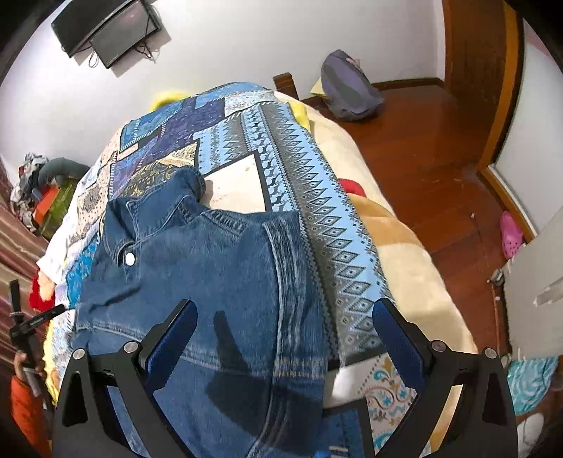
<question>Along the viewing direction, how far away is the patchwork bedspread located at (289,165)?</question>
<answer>roughly 0.26 metres</answer>
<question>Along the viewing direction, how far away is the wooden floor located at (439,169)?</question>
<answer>roughly 0.81 metres</answer>
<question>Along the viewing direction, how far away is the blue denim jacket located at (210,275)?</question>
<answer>roughly 0.16 metres</answer>
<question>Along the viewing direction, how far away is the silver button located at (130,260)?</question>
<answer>roughly 0.24 metres</answer>
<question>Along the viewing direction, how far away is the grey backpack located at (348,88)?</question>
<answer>roughly 1.00 metres</answer>
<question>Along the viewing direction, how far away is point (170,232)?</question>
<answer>roughly 0.20 metres</answer>
